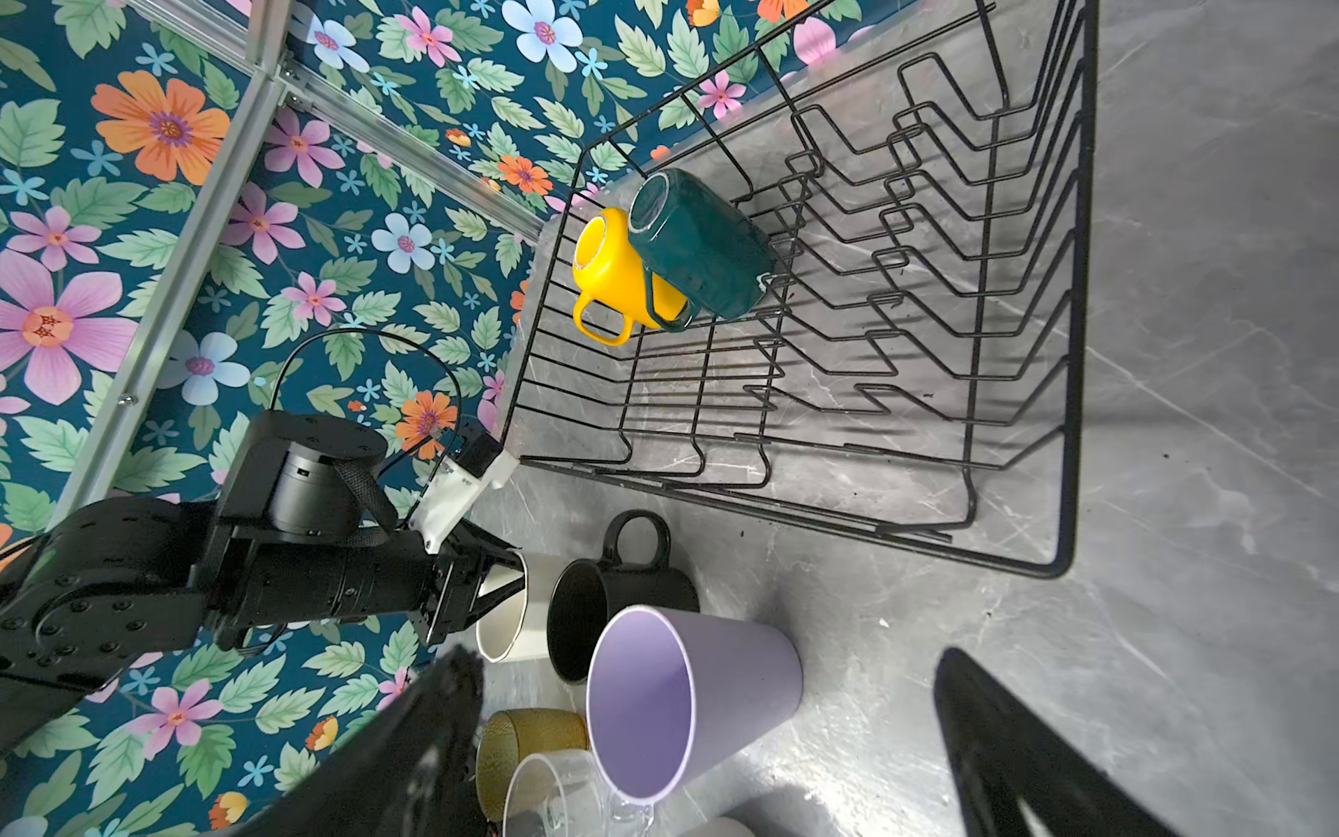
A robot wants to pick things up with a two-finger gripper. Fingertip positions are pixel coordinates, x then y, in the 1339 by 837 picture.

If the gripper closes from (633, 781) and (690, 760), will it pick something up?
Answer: No

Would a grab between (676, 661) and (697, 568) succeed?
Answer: Yes

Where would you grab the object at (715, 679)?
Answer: [[690, 593], [724, 788]]

